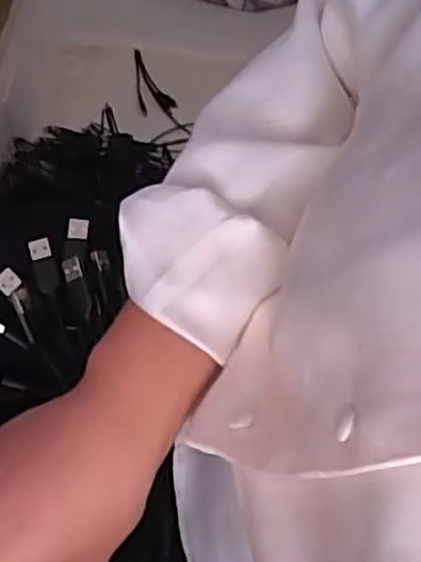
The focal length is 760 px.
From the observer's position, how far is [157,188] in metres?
0.36

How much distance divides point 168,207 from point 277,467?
0.430 feet

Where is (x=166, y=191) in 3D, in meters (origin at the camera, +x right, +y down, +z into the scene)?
(-0.021, -0.042, 0.356)

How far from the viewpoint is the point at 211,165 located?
0.35m

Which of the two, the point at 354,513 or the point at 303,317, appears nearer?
the point at 354,513

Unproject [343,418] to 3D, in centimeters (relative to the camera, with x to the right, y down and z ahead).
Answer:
(4.1, 4.2, 24.6)

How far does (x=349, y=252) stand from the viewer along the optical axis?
263 millimetres

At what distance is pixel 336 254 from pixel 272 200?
0.08m

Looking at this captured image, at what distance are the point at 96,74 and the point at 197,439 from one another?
32.61 inches

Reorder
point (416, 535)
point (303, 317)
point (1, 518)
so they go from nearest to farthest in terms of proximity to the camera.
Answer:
point (416, 535)
point (303, 317)
point (1, 518)

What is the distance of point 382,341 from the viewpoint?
23.7cm

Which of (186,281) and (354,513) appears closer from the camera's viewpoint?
(354,513)

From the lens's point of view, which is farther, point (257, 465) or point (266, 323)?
point (266, 323)

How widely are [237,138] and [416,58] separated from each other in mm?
99

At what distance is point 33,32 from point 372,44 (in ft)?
2.73

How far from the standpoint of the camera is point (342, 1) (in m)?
0.34

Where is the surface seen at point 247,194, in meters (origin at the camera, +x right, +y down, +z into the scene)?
(0.016, -0.039, 0.342)

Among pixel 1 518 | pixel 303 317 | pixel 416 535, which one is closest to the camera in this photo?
pixel 416 535

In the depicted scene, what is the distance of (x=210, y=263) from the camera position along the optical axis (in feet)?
1.08

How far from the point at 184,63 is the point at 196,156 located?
29.70 inches

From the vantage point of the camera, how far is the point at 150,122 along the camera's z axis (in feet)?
3.40

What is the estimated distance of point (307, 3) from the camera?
367 millimetres

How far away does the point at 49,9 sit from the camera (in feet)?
3.31
